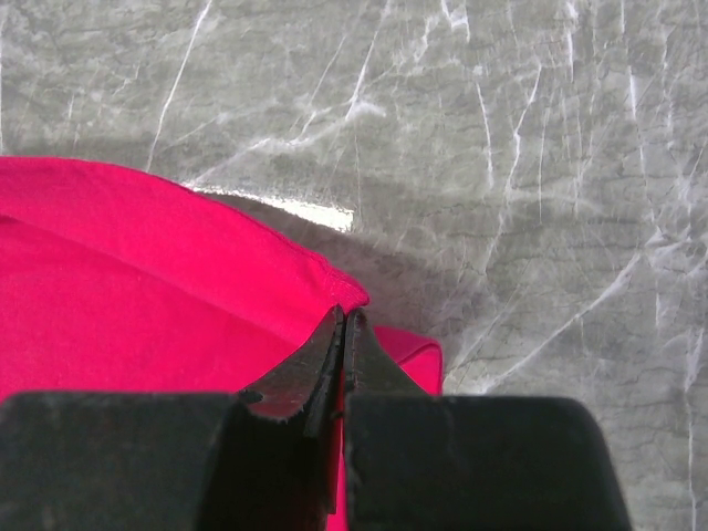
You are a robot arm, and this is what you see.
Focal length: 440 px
Query: closest to cam between the hem located at (267,237) and the surface at (71,345)?
Result: the hem located at (267,237)
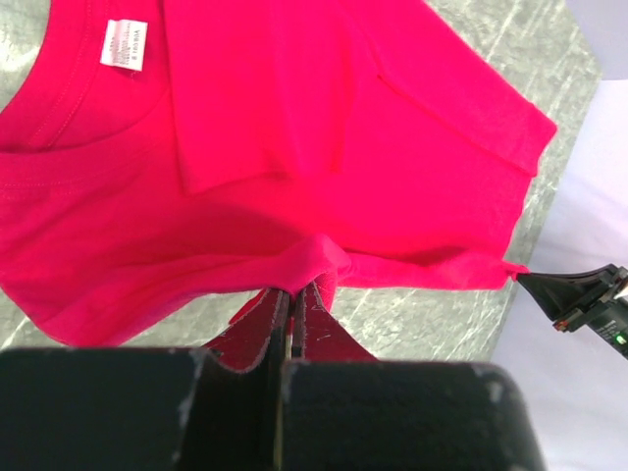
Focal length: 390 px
Query: closest to cam between the surface at (444,298) and the white neck label located at (124,44)?
Result: the white neck label located at (124,44)
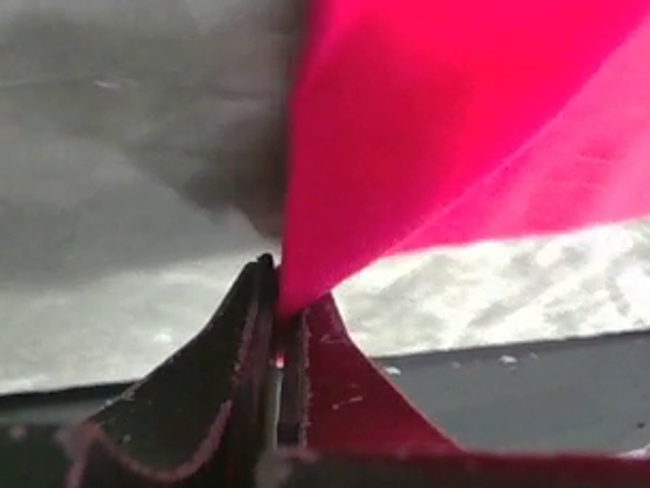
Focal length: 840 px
Query: closest to cam between the surface at (361,201) and the surface at (79,18)?
Result: the surface at (79,18)
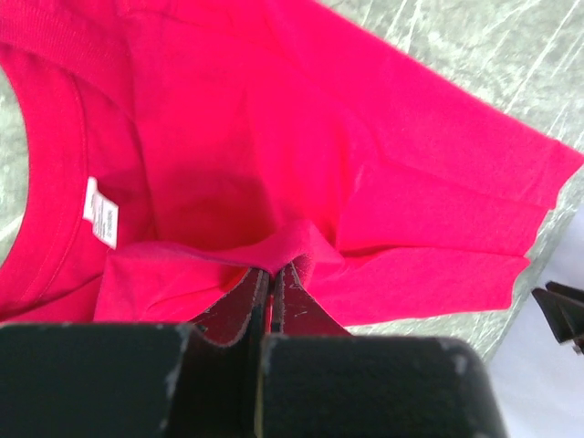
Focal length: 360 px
Query: closest to cam between the surface at (357,57) and the white neck label located at (101,213)?
Result: the white neck label located at (101,213)
